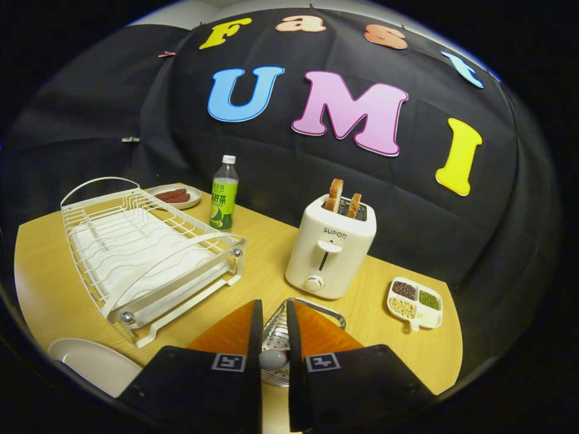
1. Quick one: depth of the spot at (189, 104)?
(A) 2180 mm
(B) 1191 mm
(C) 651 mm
(C) 651 mm
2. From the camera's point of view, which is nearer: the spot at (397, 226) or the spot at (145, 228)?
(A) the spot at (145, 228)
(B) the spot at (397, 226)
(A) the spot at (145, 228)
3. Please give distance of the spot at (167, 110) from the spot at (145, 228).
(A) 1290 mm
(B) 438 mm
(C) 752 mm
(C) 752 mm
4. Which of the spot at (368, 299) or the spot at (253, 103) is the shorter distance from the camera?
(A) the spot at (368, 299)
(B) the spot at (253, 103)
(A) the spot at (368, 299)
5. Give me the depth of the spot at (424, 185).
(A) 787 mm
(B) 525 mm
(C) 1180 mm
(B) 525 mm
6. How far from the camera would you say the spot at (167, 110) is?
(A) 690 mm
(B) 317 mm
(A) 690 mm
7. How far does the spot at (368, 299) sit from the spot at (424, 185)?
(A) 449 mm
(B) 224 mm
(A) 449 mm
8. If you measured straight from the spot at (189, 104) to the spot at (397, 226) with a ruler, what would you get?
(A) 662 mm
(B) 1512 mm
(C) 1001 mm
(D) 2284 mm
(C) 1001 mm
